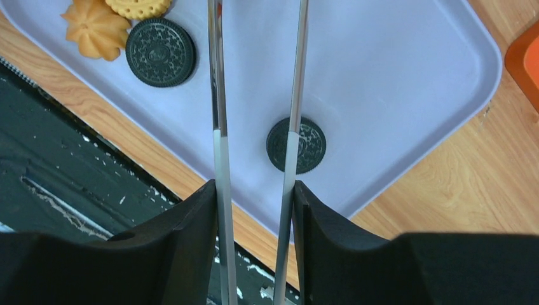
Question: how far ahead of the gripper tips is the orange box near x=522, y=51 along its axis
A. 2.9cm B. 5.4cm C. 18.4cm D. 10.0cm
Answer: D

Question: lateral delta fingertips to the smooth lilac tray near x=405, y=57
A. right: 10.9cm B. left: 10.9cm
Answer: A

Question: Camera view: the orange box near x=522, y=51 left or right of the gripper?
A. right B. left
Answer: A

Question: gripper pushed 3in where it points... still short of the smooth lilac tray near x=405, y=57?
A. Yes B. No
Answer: A

